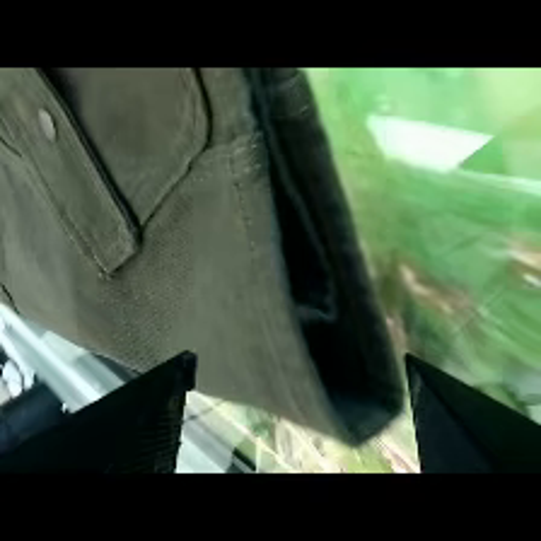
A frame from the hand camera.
Operator: How much larger is the depth of the spot at pixel x=356, y=136 than that of the spot at pixel x=489, y=119?
Robot: 2.7 centimeters
Operator: At what distance from the camera does the spot at pixel x=445, y=414 appear?
Robot: 13.1 centimeters
Operator: What is the depth value of the spot at pixel x=513, y=254?
Robot: 14.1 centimeters
Operator: distance camera the spot at pixel x=344, y=83
Robot: 15.0 centimeters
Operator: please estimate depth for the spot at pixel x=361, y=129
Robot: 15.3 centimeters
Operator: distance from camera to the spot at pixel x=464, y=199?
Robot: 14.2 centimeters
